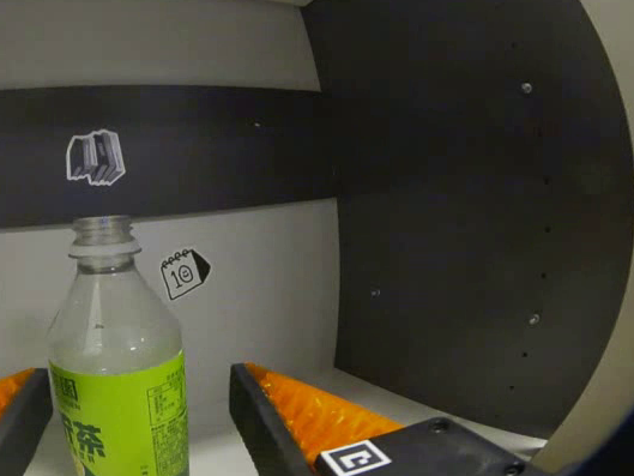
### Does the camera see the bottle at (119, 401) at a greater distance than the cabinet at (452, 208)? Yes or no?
No.

